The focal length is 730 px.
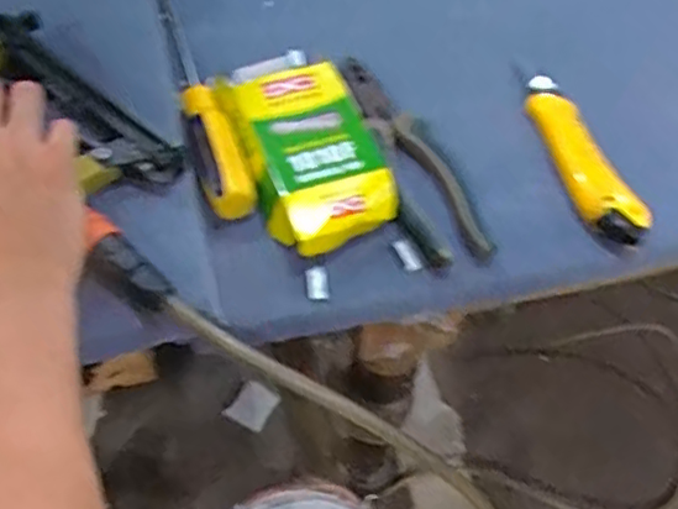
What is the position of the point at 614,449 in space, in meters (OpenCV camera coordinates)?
(0.462, 0.326, 1.217)

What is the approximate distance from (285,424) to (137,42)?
67.6cm

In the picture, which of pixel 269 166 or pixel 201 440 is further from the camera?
pixel 201 440

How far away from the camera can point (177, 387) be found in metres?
1.228

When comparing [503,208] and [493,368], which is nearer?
[503,208]

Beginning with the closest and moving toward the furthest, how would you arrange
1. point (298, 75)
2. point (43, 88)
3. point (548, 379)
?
point (43, 88) < point (298, 75) < point (548, 379)

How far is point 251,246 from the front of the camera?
0.473 metres

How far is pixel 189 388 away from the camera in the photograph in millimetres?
1227

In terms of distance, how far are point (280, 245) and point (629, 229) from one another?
23.5 cm

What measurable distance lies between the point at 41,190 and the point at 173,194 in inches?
3.54

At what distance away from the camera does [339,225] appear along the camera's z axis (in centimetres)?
46.4

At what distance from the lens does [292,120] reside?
51.2 cm

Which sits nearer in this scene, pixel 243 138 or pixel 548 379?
pixel 243 138

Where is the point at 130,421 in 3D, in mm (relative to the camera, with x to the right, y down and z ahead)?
(-346, 277, 1202)

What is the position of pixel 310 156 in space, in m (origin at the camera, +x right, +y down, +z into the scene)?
(-0.019, -0.066, 0.487)

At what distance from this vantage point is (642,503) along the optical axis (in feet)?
3.792

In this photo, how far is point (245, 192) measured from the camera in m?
0.488

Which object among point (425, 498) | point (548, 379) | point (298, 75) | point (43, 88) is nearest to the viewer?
point (43, 88)

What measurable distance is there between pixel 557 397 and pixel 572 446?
86mm

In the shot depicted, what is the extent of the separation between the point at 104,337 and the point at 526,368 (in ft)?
3.258

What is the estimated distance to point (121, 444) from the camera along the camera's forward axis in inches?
46.37

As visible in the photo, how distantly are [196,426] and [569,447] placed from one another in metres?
0.628

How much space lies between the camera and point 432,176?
0.514m
